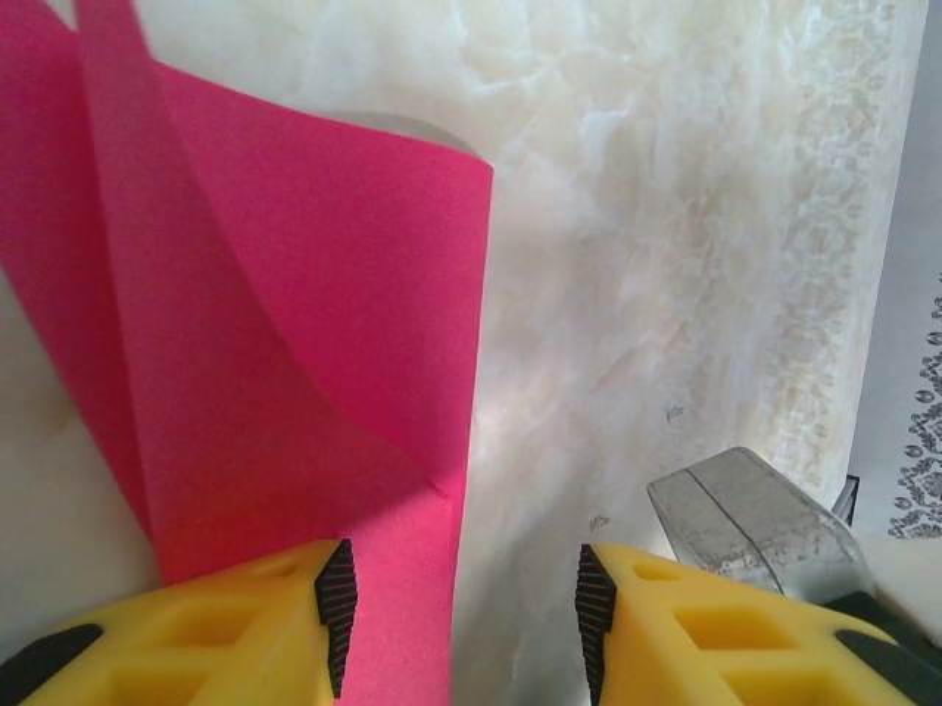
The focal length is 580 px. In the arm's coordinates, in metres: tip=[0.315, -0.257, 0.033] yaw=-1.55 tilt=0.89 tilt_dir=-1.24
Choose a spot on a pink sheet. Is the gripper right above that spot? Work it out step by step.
Pink sheet: at (246, 275)
Where the gripper would land: (395, 534)
Error right in the image ≈ -0.025 m
Error up in the image ≈ 0.048 m
Image right, in the arm's axes = (cos(yaw), sin(yaw)) = (cos(-1.55), sin(-1.55)) = (0.021, -1.000)
Image up, in the arm's axes = (-sin(yaw), cos(yaw)) = (1.000, 0.021)
Move = error right × image right + error up × image up = -0.025 × (0.021, -1.000) + 0.048 × (1.000, 0.021) = (0.047, 0.026) m
Goal = tip + move = (0.315, -0.257) + (0.047, 0.026) = (0.362, -0.231) m
Distance to move = √(0.047² + 0.026²) = 0.054 m
Lined up (within 0.02 m)? 0.054 ≥ 0.02, so no
